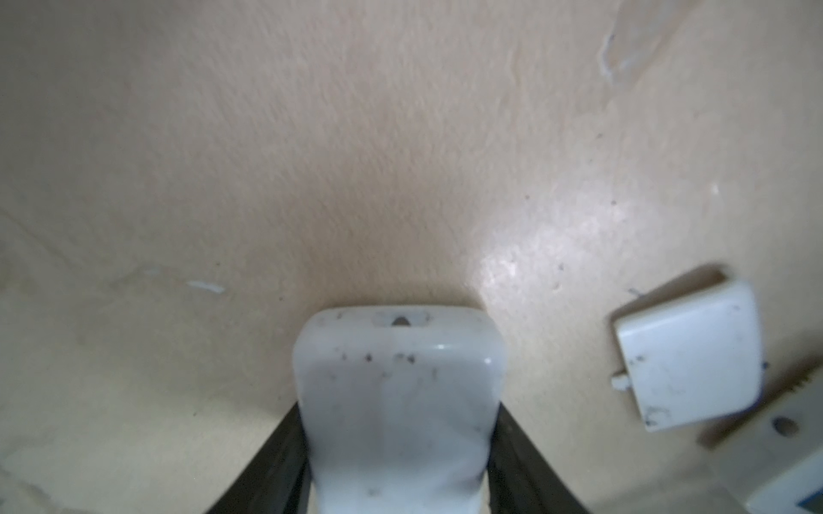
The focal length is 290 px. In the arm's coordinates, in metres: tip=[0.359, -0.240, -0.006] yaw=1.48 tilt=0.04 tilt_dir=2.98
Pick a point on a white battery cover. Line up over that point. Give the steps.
White battery cover: pixel (688, 356)
Going straight down, the gripper lands at: (393, 414)
Offset right in the image ~ 0.079 m
Offset up in the image ~ 0.029 m
Image right, in the arm's axes = (cos(yaw), sin(yaw)) = (cos(1.48), sin(1.48)) = (0.091, 0.996)
Image up, in the arm's axes = (-sin(yaw), cos(yaw)) = (-0.996, 0.091)
Move = offset right * image right + offset up * image up = 0.079 * (0.091, 0.996) + 0.029 * (-0.996, 0.091) = (-0.022, 0.081) m
Goal = tip + move = (0.359, -0.240) + (-0.022, 0.081) = (0.337, -0.159) m
Length of the move = sqrt((-0.022)**2 + 0.081**2) = 0.084 m
Lined up before moving (within 0.02 m)? 0.084 >= 0.02, so no
